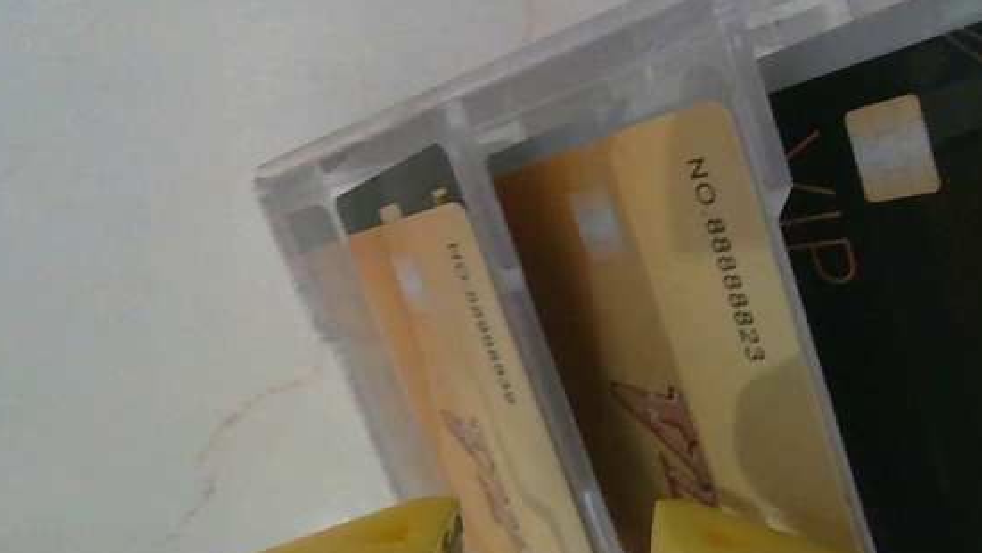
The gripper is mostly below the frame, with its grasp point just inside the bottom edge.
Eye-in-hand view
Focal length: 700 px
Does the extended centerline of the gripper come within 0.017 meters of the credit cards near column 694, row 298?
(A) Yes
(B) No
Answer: (B)
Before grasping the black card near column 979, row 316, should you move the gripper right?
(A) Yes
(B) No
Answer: (A)
